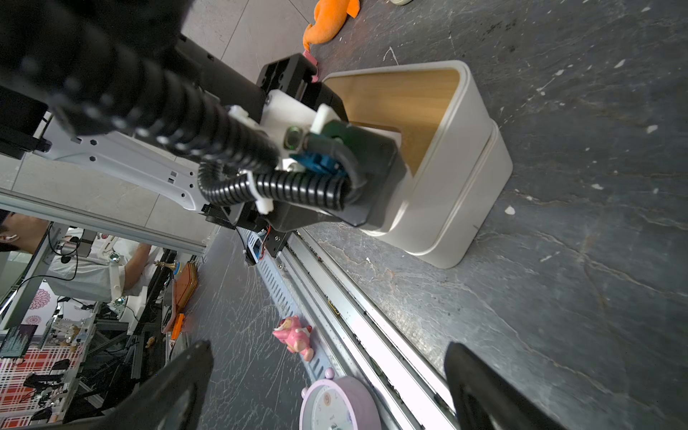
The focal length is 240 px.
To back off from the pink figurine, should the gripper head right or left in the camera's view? right
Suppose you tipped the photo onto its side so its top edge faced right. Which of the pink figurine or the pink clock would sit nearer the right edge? the pink figurine
